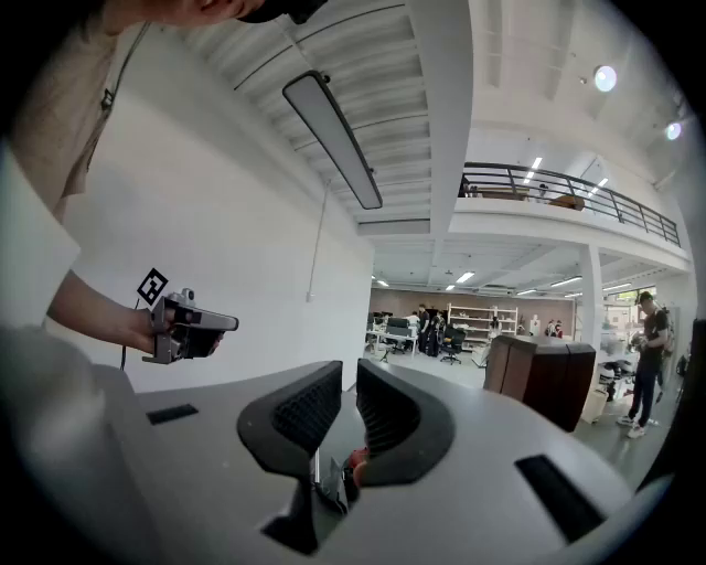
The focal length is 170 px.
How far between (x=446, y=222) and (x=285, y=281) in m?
1.900

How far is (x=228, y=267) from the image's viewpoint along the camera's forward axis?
2.957ft

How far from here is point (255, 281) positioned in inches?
43.02

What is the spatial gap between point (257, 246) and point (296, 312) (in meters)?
0.704

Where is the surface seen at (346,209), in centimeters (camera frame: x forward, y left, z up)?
(230.8, 7.9, 103.7)

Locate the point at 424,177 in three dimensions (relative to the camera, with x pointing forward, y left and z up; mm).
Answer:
(1470, -736, 1060)

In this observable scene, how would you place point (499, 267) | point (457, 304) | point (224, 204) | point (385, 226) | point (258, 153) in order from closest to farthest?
point (224, 204) < point (258, 153) < point (385, 226) < point (499, 267) < point (457, 304)

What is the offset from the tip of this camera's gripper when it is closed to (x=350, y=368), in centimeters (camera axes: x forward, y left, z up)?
(263.8, 3.1, -150.0)

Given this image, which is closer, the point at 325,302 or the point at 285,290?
the point at 285,290

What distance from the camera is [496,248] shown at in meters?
2.689

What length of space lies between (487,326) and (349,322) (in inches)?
233.11

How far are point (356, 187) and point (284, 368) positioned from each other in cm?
170.2

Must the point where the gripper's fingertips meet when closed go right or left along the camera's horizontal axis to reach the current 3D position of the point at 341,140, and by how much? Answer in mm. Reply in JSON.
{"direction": "left", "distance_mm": 58}

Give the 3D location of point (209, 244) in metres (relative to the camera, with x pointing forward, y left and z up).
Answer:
(0.770, 0.821, 0.206)

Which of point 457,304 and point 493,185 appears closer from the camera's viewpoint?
point 493,185

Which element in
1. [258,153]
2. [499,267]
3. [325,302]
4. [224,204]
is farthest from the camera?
[499,267]

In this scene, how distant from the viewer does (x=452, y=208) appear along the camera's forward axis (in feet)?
4.845

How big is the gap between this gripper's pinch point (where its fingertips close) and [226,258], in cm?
111.1

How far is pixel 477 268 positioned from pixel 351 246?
3.776 metres

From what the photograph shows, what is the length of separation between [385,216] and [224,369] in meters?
2.567

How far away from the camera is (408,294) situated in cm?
595.4

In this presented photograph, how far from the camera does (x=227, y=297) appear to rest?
2.970 ft

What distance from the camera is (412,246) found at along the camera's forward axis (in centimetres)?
344.7

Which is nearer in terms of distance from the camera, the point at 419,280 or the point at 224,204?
the point at 224,204

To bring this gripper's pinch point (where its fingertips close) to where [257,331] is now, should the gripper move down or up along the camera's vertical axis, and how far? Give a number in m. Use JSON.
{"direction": "down", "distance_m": 0.331}

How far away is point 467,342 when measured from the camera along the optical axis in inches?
222.40

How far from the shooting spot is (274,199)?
1.168 metres
